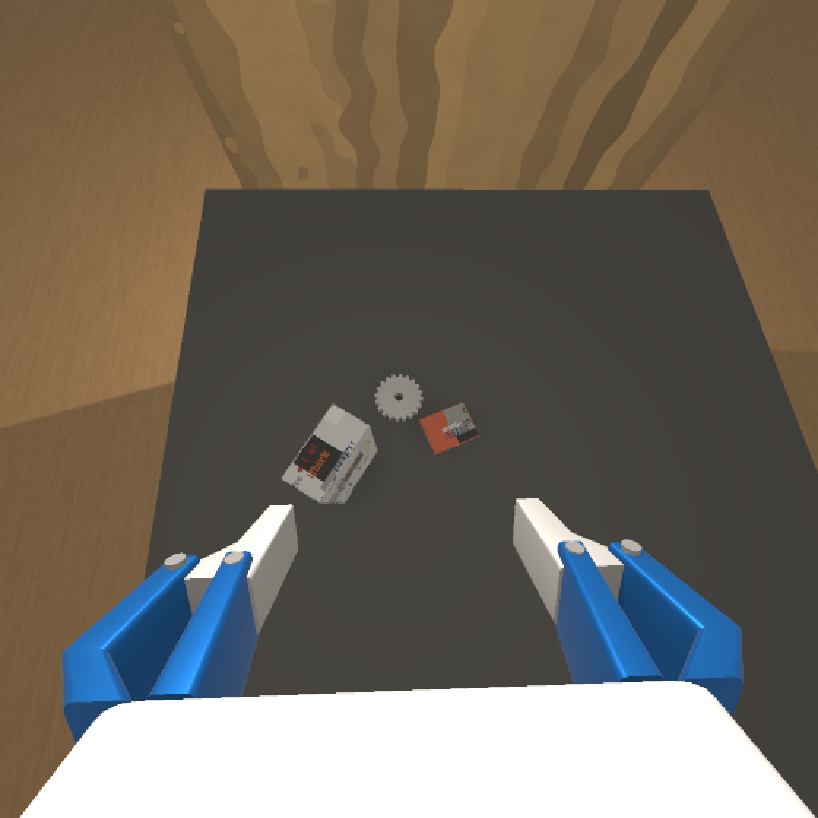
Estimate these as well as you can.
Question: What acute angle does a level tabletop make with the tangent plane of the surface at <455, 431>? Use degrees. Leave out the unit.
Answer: 0

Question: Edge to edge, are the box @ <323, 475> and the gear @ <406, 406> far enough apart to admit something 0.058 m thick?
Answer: No

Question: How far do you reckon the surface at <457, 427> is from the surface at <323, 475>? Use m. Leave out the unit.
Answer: 0.184

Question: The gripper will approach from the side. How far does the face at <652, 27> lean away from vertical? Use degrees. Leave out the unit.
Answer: 0

